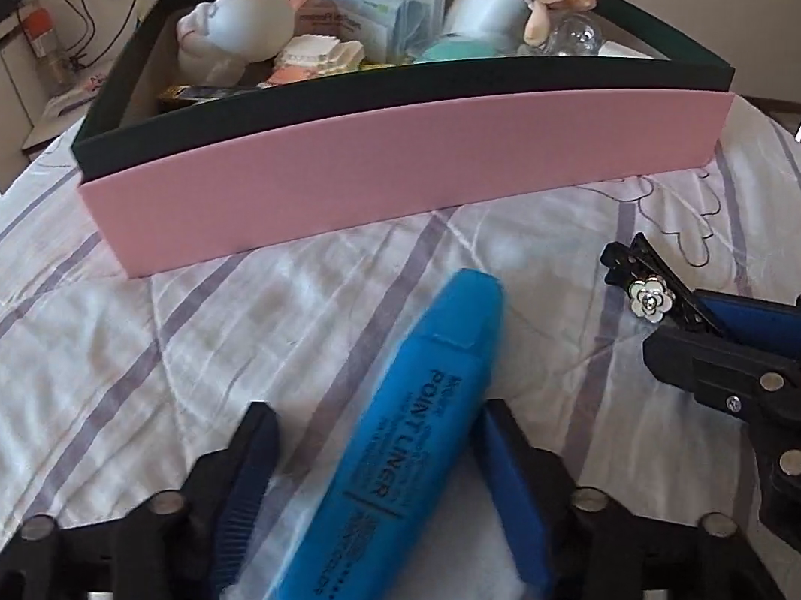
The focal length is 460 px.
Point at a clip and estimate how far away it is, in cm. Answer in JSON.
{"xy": [648, 288], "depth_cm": 12.6}
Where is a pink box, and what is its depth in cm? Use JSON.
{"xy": [407, 168], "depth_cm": 15.2}
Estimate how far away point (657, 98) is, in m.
0.15
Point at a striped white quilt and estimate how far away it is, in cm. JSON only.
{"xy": [84, 371], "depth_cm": 12.7}
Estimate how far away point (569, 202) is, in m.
0.17
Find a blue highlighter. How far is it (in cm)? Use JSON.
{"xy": [407, 461], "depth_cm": 9.7}
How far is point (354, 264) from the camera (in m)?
0.15
